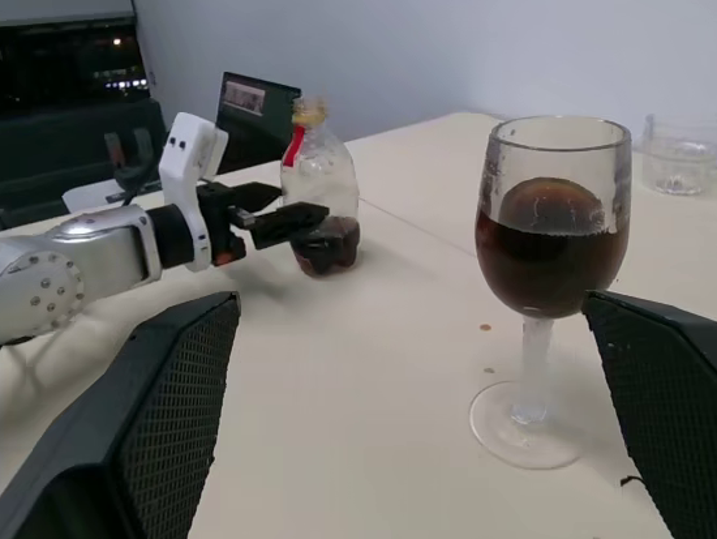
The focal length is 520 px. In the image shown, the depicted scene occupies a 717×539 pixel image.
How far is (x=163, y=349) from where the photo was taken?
7.2cm

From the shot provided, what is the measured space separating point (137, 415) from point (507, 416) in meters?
0.280

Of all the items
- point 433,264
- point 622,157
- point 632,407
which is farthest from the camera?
point 433,264

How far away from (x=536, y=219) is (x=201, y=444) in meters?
0.176

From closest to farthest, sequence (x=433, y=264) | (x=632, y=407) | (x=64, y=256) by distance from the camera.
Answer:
(x=632, y=407)
(x=64, y=256)
(x=433, y=264)

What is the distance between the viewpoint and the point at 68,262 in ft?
1.122

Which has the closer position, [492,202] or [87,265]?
[492,202]

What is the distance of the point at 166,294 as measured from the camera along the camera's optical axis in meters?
0.459

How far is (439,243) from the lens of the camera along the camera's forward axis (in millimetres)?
510

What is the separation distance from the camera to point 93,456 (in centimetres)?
5.7

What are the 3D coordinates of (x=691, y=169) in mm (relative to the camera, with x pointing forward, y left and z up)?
(549, -362, 109)

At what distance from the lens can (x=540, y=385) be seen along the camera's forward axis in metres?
0.286

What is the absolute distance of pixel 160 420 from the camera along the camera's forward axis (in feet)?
0.218

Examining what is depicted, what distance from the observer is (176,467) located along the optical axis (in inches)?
2.79

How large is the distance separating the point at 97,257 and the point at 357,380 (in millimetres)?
199

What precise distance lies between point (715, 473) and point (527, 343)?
0.703 ft

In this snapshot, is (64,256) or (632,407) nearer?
(632,407)

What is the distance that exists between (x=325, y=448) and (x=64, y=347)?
0.237 metres

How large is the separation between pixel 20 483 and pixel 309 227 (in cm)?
38.0

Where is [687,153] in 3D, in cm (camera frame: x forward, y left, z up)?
(54.0, -35.2, 12.4)

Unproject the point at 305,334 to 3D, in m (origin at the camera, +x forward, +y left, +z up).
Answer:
(0.391, 0.039, -0.049)

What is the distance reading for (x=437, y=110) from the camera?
0.956m

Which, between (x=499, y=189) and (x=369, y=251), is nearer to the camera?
(x=499, y=189)
